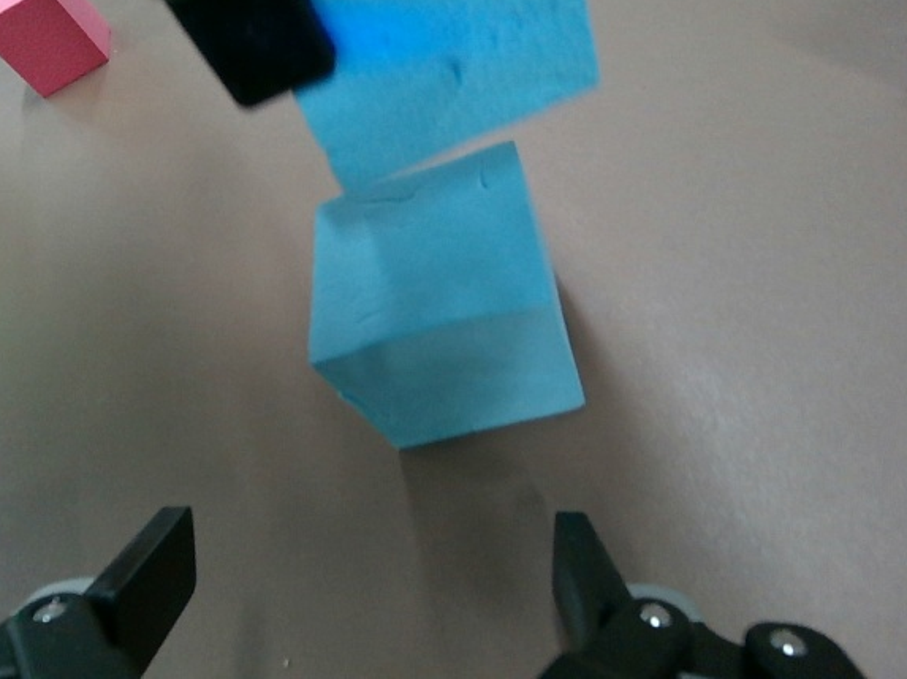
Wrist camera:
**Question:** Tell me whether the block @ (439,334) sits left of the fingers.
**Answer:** No

